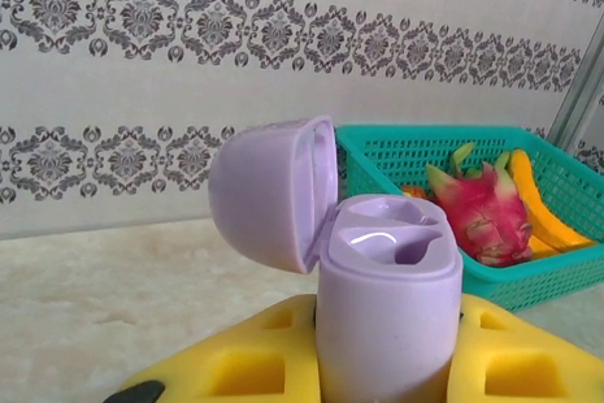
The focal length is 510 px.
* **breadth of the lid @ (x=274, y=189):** 23 mm
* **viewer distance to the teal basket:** 620 mm
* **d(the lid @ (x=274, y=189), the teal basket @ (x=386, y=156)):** 543 mm
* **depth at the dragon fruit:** 535 mm
